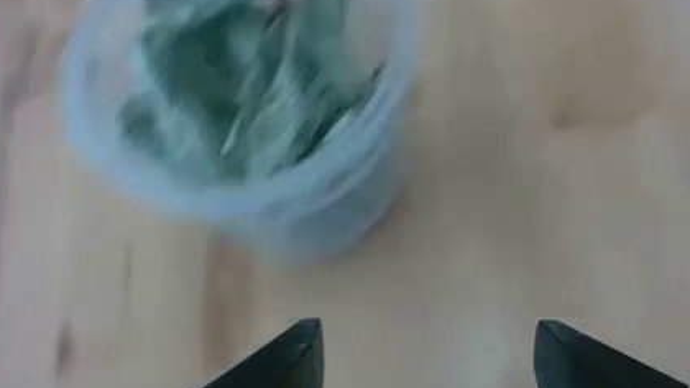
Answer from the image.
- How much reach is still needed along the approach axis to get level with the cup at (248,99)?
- 0.067 meters
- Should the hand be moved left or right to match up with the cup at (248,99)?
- left
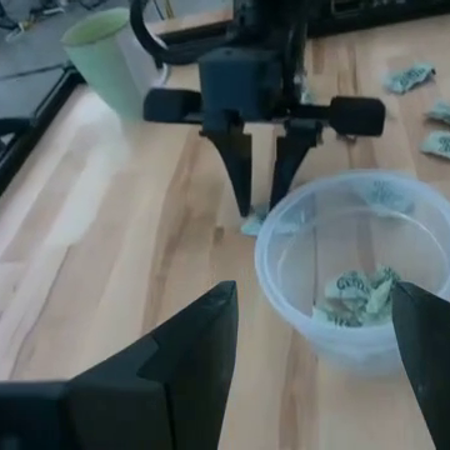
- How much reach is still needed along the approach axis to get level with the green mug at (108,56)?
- 0.379 meters
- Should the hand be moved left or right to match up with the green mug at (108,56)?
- left
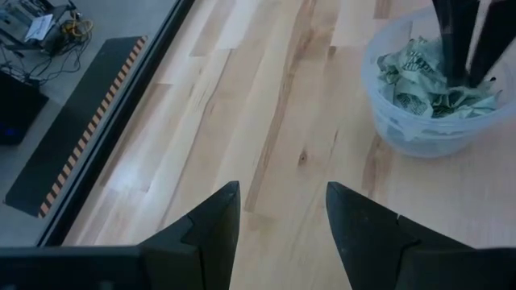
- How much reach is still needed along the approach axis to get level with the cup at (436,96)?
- 0.091 meters
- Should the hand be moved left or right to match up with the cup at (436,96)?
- right
